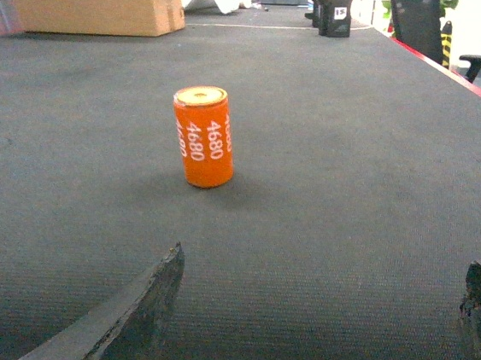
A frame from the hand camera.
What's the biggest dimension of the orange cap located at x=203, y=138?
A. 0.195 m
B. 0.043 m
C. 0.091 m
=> C
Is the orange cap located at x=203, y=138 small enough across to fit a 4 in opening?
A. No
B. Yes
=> B
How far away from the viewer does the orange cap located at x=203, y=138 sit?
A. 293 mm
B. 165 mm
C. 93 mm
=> A
